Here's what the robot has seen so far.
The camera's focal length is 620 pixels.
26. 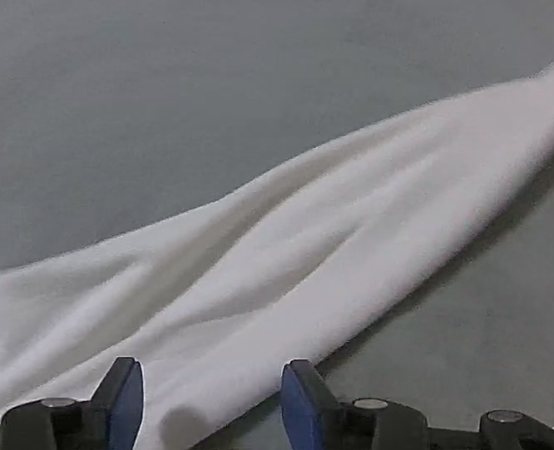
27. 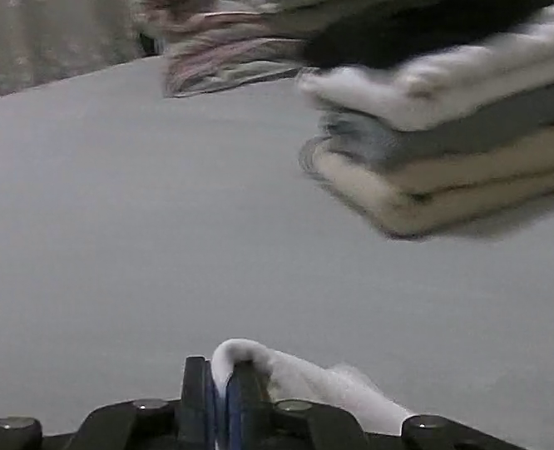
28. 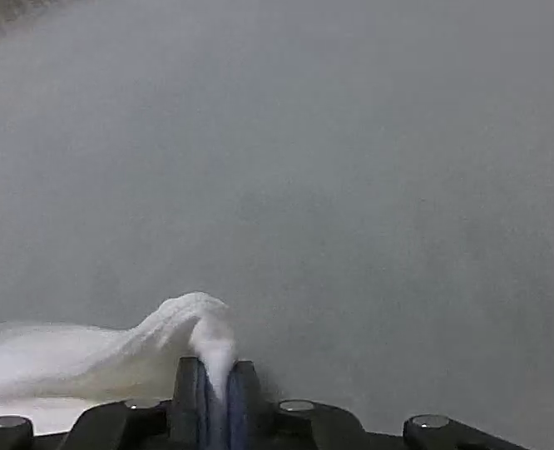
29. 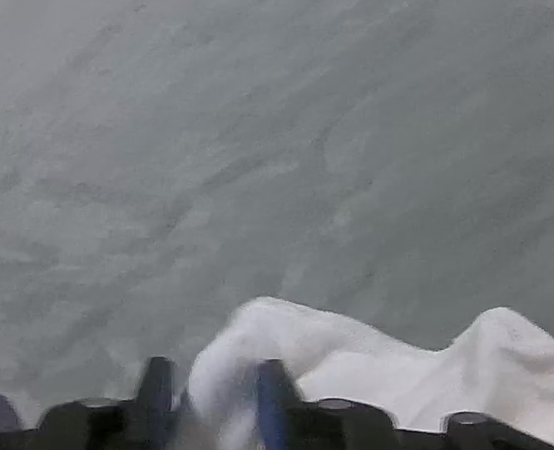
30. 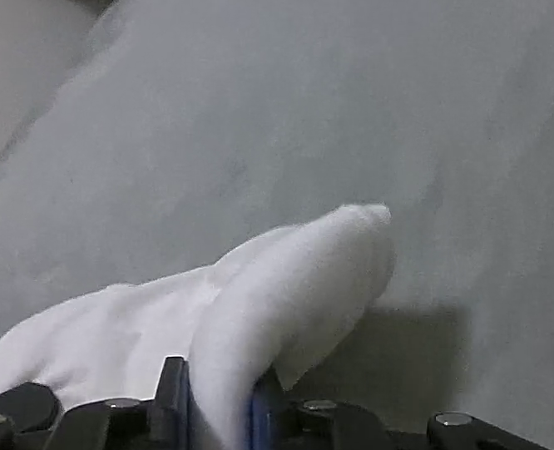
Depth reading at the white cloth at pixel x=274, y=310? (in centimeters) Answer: 12.9 cm
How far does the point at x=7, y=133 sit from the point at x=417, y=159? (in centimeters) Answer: 218.4 cm
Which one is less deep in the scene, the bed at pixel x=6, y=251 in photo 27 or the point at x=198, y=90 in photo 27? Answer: the bed at pixel x=6, y=251 in photo 27
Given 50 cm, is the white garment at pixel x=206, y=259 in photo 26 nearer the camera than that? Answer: yes
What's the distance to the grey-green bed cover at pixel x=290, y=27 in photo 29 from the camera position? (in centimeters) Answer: 32.3 cm
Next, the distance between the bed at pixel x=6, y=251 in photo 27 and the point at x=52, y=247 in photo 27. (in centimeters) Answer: 4.8 cm
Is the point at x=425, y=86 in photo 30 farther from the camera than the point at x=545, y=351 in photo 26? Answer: yes
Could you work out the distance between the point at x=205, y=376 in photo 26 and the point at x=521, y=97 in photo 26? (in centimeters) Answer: 14.1 cm
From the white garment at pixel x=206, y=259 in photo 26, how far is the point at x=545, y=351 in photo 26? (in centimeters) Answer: 10.5 cm
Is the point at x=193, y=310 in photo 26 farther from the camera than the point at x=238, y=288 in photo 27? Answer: no
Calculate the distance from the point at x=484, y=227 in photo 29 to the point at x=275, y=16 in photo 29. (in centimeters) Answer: 19.6 cm
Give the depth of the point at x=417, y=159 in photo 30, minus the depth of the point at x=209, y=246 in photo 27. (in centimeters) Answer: -22.5 cm
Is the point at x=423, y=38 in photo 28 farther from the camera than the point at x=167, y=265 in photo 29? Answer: yes
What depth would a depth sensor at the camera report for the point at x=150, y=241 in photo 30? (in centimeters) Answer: 36.4 cm
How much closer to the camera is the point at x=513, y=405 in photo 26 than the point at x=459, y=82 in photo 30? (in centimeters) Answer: 10.0 cm
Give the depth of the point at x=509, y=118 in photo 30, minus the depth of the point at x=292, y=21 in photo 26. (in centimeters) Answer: -6.3 cm
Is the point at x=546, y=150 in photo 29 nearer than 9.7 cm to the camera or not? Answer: no
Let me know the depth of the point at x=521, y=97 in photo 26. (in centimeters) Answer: 20.2 cm
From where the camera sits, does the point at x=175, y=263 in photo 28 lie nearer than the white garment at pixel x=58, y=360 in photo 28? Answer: no
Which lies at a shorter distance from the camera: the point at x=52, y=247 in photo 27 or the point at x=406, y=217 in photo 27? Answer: the point at x=406, y=217 in photo 27
